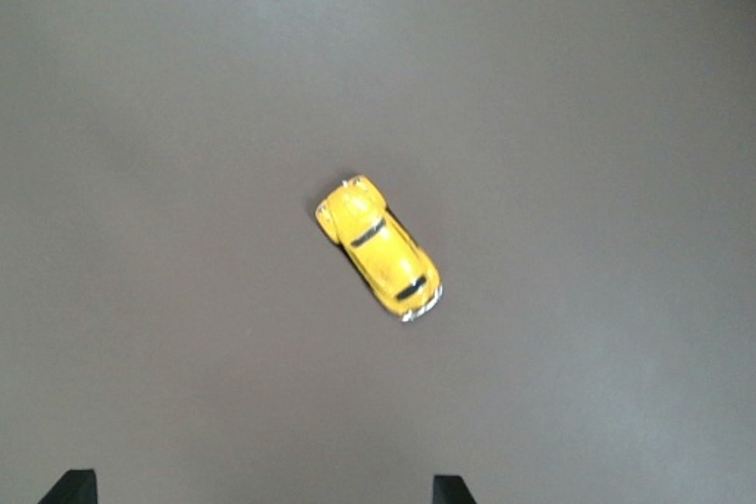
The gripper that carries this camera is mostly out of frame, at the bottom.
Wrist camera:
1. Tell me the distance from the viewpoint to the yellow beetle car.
The photo places the yellow beetle car at a depth of 15.3 in.
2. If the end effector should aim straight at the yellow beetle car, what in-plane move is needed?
In the wrist camera view, aligning the jaws with the yellow beetle car takes a move of 1.8 in right and 2.9 in up.
